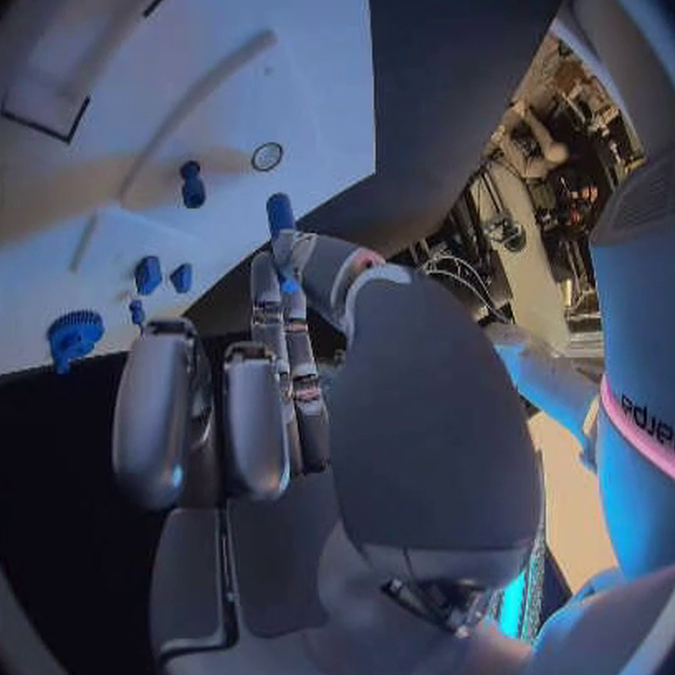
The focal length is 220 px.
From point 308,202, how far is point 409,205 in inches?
8.90

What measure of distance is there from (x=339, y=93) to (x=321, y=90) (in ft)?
0.049

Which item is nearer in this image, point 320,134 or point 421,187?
point 320,134

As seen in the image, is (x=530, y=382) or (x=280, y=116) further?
(x=530, y=382)

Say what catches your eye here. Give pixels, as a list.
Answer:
- small blue peg (280,217)
- task board (199,93)

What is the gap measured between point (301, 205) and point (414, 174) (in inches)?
6.47

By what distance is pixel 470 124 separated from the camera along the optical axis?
0.191m

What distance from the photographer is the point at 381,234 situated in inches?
17.12

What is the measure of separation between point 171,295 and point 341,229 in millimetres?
246

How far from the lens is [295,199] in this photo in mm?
198

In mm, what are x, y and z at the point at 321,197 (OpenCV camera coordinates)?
(-17, -119, 220)

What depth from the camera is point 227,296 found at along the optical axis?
32.6 cm

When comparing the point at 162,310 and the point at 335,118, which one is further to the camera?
the point at 162,310

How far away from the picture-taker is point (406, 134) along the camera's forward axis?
0.182 m

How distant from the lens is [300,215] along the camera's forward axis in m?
0.233

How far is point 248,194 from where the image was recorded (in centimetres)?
15.6

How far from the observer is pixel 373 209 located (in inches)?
12.27

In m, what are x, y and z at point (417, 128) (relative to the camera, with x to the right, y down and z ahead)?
(0.079, -0.167, 0.177)
